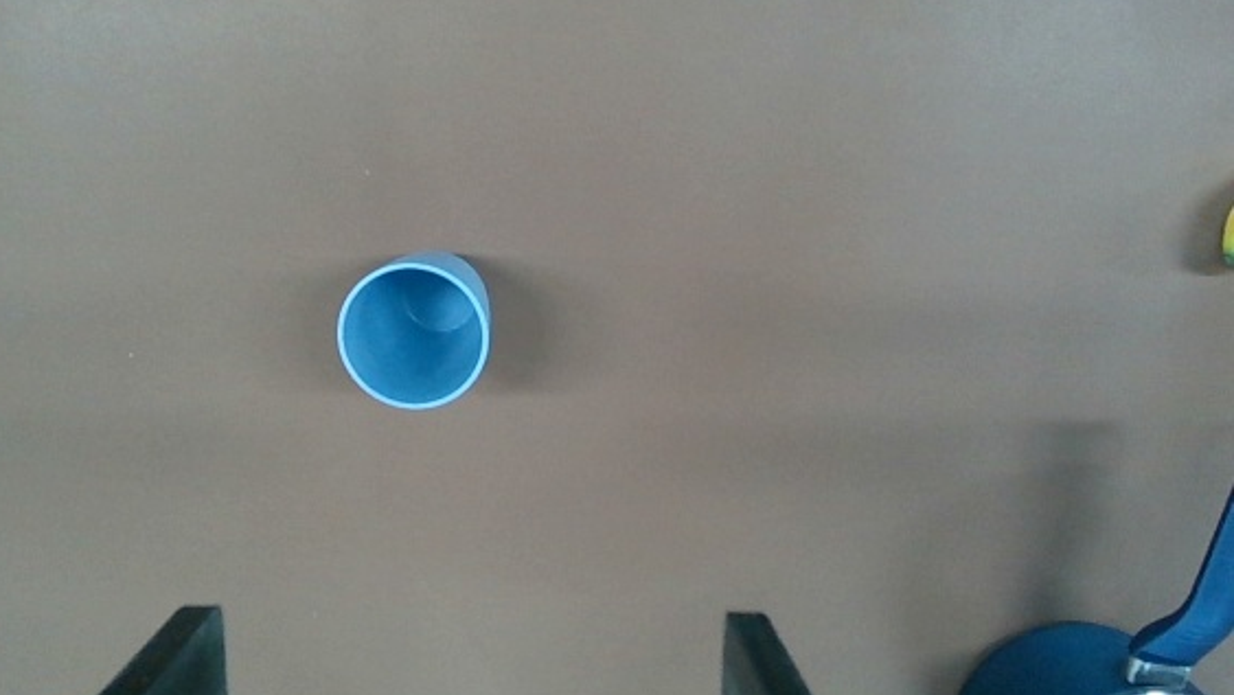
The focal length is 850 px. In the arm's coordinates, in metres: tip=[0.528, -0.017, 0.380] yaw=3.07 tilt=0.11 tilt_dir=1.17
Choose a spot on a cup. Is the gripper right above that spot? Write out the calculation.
Cup: at (413, 321)
Going straight down, the gripper lands at: (536, 286)
Gap right in the picture ≈ -0.077 m
Gap up in the picture ≈ -0.020 m
Picture right, in the arm's axes = (cos(yaw), sin(yaw)) = (cos(3.07), sin(3.07)) = (-0.997, 0.072)
Picture up, in the arm's axes = (-sin(yaw), cos(yaw)) = (-0.072, -0.997)
Move = gap right × picture right + gap up × picture up = -0.077 × (-0.997, 0.072) + (-0.020) × (-0.072, -0.997) = (0.078, 0.014) m
Goal = tip + move = (0.528, -0.017) + (0.078, 0.014) = (0.606, -0.003) m
Distance to move = √(0.078² + 0.014²) = 0.079 m
Lined up (within 0.02 m)? 0.079 ≥ 0.02, so no
